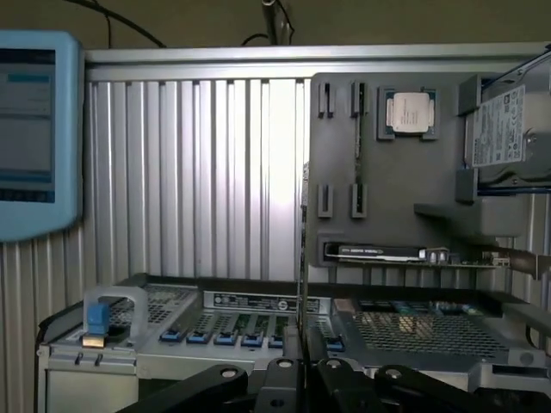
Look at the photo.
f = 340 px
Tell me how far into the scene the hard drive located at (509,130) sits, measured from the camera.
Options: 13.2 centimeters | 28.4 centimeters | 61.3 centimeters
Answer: 28.4 centimeters
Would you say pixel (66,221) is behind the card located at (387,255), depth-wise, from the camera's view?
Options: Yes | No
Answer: Yes
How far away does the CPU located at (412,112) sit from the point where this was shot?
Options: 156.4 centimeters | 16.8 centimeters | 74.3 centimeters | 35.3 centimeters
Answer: 35.3 centimeters
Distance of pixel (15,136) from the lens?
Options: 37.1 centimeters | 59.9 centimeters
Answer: 37.1 centimeters
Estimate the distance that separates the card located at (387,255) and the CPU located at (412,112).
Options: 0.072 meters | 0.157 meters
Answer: 0.157 meters
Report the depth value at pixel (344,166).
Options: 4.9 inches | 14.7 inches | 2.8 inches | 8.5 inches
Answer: 14.7 inches
